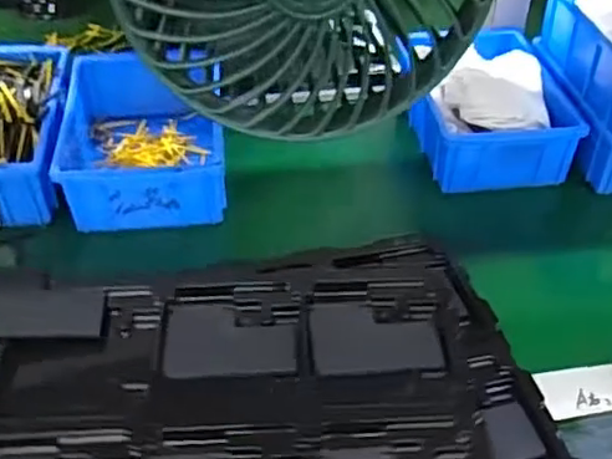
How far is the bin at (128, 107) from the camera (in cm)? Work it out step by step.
Opposite edges: (130, 52), (130, 231)
Real span: about 15.9 cm
Apparent span = 231 - 52 = 179 px
Focal length: about 730 px
Distance = focal length * real span / apparent span = 730 * 15.9 / 179 = 64.8 cm
